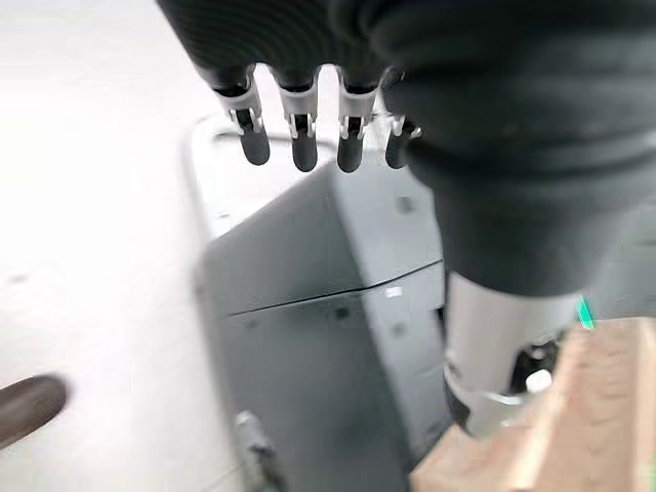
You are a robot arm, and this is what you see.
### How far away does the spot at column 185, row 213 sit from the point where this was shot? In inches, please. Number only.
26

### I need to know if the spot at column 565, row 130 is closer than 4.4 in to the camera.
Yep

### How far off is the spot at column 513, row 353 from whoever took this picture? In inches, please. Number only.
3

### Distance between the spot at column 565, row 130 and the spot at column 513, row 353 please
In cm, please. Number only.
5

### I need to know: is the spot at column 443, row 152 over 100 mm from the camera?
Nope

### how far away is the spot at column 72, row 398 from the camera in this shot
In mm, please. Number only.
491

